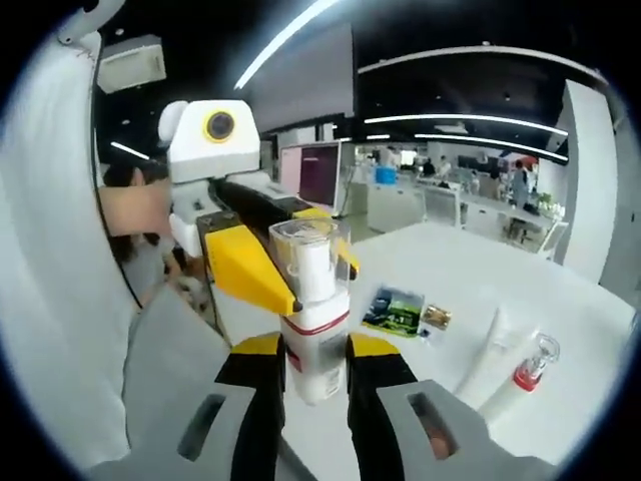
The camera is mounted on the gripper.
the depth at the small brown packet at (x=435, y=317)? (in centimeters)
38.9 centimetres
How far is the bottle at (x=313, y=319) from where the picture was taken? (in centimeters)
8.4 centimetres
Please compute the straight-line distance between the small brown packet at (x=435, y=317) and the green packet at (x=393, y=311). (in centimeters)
9.8 centimetres
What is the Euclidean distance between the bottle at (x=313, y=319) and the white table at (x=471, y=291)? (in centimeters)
57.6 centimetres
